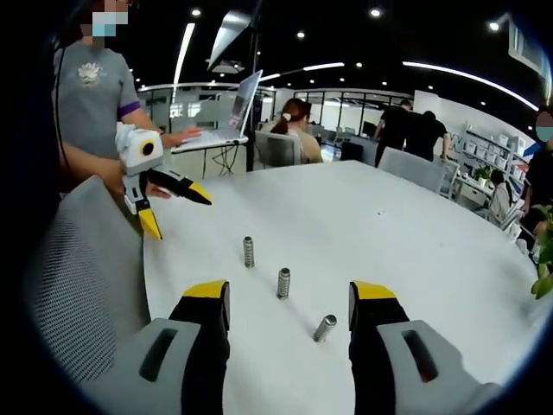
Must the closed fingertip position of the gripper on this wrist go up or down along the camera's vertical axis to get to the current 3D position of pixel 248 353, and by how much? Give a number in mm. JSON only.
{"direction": "down", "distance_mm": 113}

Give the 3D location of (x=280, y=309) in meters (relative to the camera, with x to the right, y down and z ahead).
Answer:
(-0.004, 0.147, 0.223)

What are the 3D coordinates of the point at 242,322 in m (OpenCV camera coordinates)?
(-0.054, 0.155, 0.199)

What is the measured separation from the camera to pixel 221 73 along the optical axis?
4.186 m

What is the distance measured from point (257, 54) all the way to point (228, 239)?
2.644 ft

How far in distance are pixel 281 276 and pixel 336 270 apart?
0.416ft

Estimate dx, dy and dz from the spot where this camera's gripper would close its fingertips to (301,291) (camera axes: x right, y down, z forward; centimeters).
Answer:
(2.4, 7.2, 12.9)

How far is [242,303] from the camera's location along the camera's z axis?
8.91 inches

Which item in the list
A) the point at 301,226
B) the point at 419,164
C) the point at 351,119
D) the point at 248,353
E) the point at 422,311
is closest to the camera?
the point at 248,353

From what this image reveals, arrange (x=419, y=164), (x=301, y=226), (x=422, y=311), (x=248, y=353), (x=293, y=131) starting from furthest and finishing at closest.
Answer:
(x=293, y=131) > (x=419, y=164) > (x=301, y=226) > (x=422, y=311) > (x=248, y=353)

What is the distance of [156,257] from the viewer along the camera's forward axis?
274 mm

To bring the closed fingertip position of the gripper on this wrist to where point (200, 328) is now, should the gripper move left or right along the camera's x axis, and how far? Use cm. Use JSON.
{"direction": "left", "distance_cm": 3.8}

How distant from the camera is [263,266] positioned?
0.297 meters

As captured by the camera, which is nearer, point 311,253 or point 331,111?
point 311,253

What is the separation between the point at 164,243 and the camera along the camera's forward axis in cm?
31.2

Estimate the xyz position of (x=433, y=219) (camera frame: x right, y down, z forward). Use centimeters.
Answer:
(55.1, 5.6, 50.3)

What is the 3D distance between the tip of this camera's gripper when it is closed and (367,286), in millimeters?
60

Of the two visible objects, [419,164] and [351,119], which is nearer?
[419,164]

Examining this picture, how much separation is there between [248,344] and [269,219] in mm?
300

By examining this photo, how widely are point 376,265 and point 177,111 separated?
5.325 meters

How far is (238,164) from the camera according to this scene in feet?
3.330

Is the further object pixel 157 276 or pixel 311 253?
pixel 311 253

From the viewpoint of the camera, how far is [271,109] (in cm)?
502.6

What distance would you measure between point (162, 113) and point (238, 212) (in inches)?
205.22

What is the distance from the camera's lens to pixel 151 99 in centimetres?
348.7

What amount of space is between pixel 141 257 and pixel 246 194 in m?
0.360

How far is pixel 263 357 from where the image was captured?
155 mm
